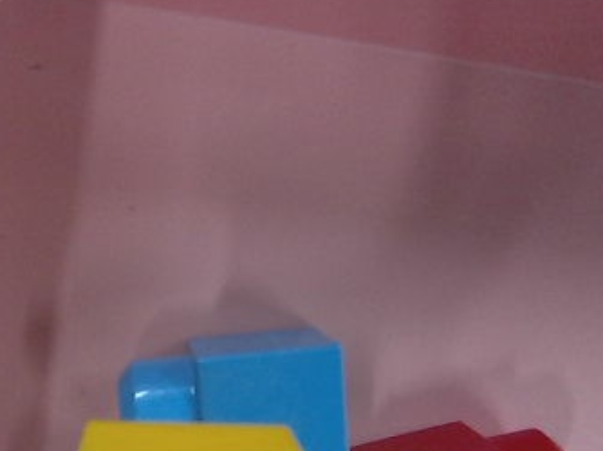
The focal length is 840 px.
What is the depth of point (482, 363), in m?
0.258
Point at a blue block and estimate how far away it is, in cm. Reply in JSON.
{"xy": [268, 377], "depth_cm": 21.8}
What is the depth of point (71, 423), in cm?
24.9
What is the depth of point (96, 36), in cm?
23.3
